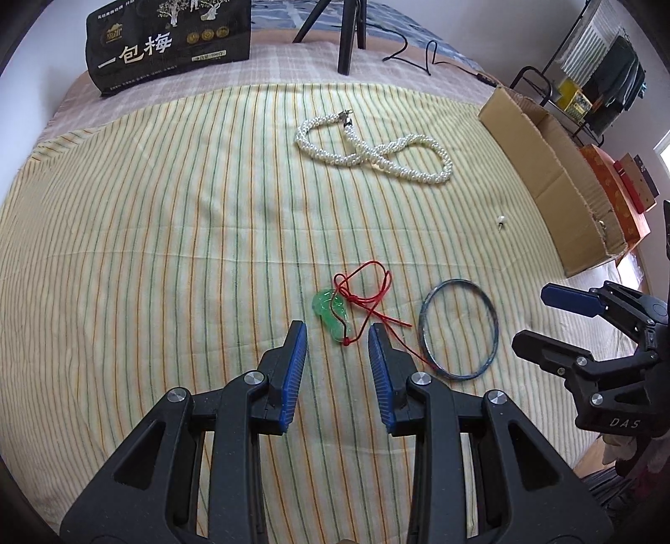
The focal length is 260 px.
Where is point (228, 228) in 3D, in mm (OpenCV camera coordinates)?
(-67, -22, 149)

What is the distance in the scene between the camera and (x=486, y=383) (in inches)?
5.55

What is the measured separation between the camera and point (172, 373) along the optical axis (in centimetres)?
11.0

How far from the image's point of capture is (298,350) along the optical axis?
100mm

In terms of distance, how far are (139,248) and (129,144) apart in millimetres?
120

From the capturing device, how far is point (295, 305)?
0.14 m

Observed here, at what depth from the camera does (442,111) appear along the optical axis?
26.2 centimetres

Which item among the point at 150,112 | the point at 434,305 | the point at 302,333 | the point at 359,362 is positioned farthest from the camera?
the point at 150,112

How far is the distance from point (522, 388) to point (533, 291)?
0.283ft

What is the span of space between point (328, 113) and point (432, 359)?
0.22 metres

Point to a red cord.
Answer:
(369, 293)

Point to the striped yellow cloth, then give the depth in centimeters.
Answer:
(168, 234), 13.8 centimeters

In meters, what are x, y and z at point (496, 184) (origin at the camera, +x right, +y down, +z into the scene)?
(0.165, -0.082, 0.220)

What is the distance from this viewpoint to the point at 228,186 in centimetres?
16.0

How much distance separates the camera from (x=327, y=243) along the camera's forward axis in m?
0.16

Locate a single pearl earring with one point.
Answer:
[501,221]

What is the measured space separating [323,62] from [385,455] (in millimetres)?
418

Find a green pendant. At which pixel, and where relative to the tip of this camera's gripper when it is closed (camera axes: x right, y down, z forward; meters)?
(329, 312), offset (-0.003, -0.008, 0.011)

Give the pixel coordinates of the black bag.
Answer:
[168, 42]

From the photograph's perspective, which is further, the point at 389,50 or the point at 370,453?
the point at 389,50

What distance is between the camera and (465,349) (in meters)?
0.15

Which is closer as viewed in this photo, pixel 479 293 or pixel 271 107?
pixel 479 293

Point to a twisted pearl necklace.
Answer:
[377,151]
